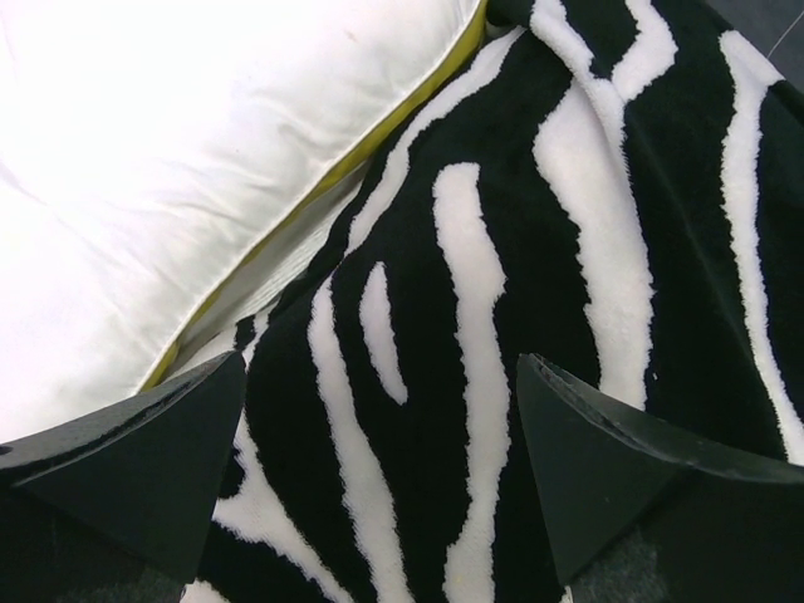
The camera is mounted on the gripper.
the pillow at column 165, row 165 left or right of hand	Left.
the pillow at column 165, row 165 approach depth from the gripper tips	14.6 cm.
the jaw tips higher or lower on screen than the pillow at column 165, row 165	Lower.
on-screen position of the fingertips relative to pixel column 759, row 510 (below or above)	Above.
